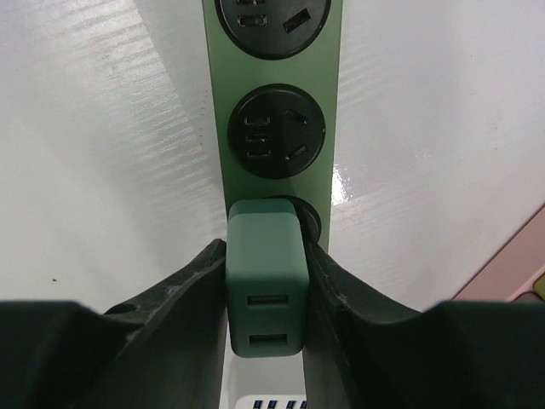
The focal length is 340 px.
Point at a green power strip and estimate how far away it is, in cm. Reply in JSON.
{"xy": [237, 72], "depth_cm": 11.4}
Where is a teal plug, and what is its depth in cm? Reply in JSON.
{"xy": [266, 262], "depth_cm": 10.5}
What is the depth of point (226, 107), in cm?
12.0
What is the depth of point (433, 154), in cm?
17.2
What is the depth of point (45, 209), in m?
0.161
